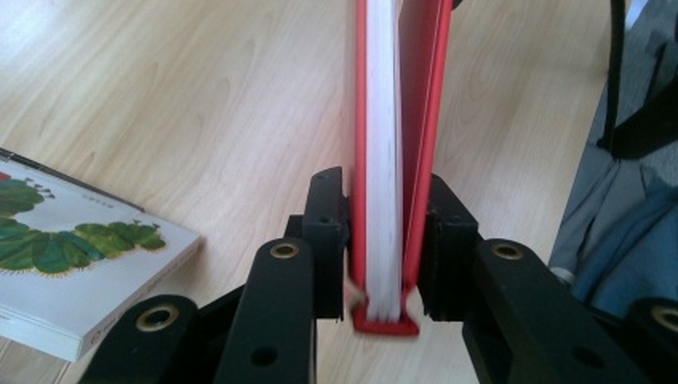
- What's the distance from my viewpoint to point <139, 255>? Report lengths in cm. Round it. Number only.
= 23
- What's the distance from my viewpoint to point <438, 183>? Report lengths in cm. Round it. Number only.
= 11
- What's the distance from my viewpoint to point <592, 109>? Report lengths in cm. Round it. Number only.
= 38
